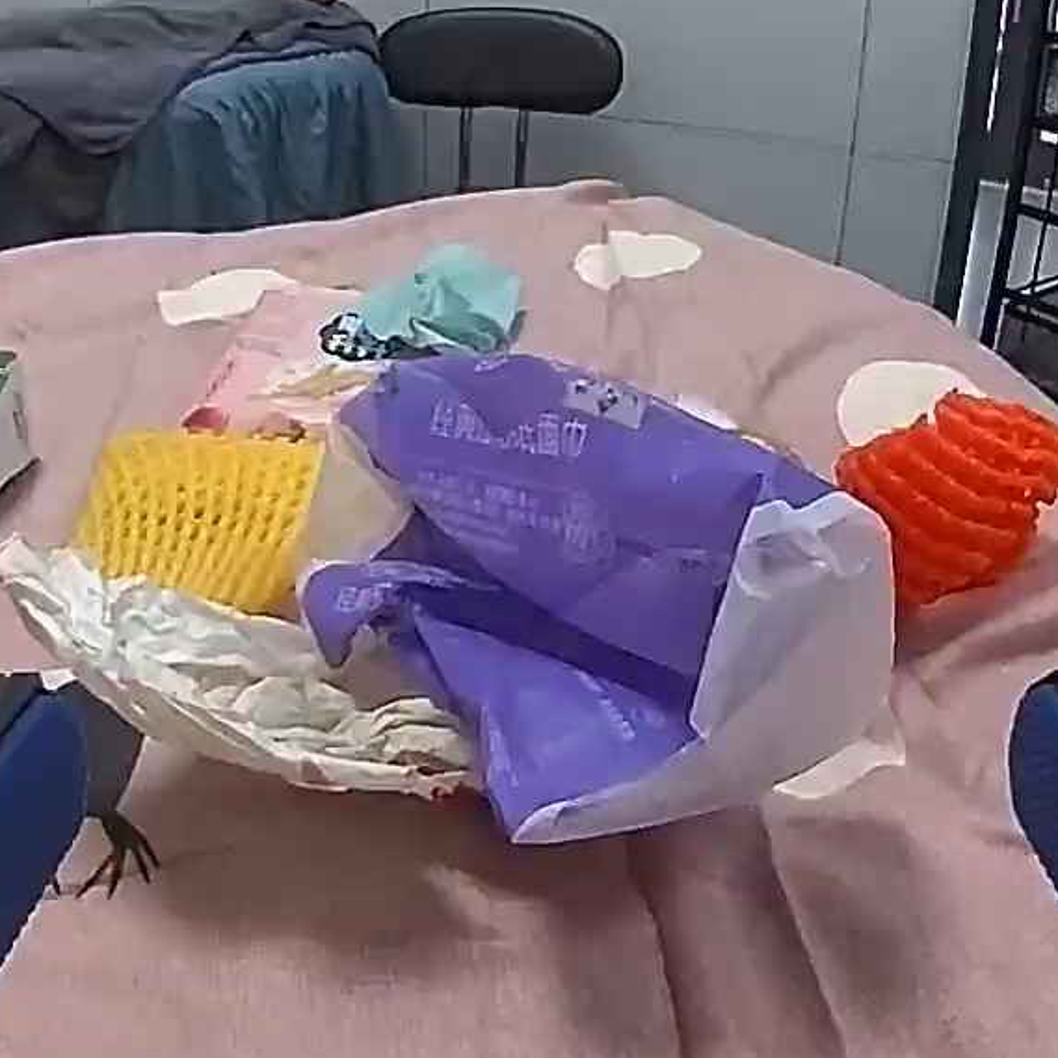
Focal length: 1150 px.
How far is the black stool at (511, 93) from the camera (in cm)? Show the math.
Actual span ≈ 27.9 cm
Edge pixels: (407, 103), (621, 84)
Span in the image = √((621 − 407)² + (103 − 84)²) = 215 px
Distance from the camera = focal length × actual span / span in the image = 1150 × 27.9 / 215 = 149.2 cm
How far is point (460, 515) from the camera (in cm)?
24.0
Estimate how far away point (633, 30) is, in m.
1.459
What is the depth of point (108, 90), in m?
0.980
